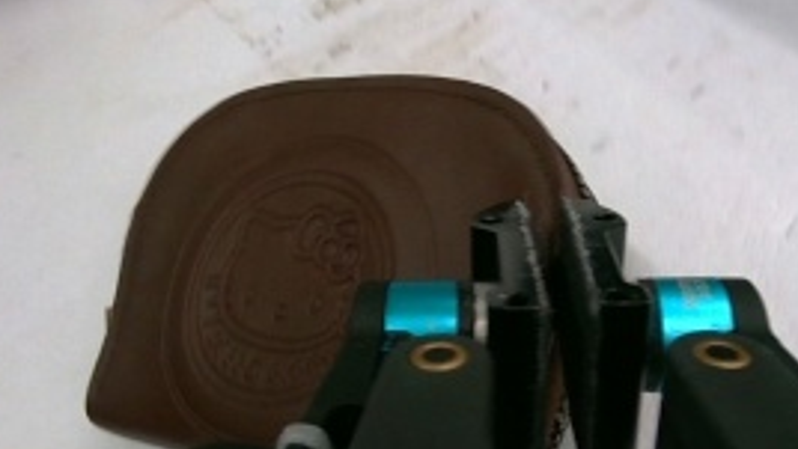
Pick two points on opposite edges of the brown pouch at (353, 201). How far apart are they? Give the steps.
Real size ~ 11.9 cm
Edges: (94, 375), (507, 98)
Size in pixels = sqrt((507 - 94)**2 + (375 - 98)**2) = 497 px
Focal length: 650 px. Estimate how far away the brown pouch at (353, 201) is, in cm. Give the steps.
Depth = focal length * real size / size in pixels = 650 * 11.9 / 497 = 15.6 cm
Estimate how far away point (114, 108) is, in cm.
24.5
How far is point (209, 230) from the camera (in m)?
0.164
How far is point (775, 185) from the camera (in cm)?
15.7
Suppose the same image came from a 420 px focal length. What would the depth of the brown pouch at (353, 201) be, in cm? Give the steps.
Depth = focal length * real size / size in pixels = 420 * 11.9 / 497 = 10.1 cm
